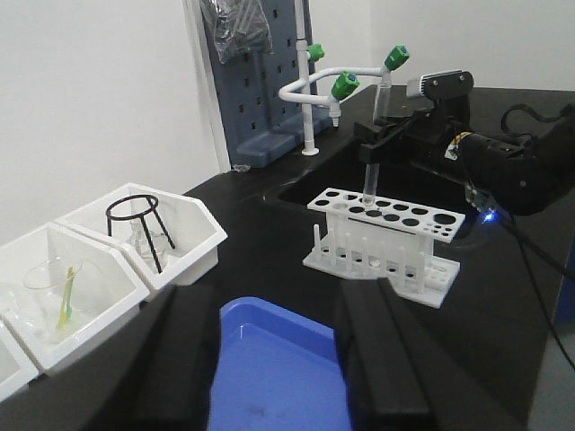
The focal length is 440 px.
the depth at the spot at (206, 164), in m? 1.068 m
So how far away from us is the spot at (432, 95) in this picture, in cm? 53.5 cm
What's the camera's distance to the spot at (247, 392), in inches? 20.4 in
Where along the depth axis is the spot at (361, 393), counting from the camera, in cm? 8.3 cm
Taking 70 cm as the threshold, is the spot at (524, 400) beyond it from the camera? no
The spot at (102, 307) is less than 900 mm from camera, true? yes
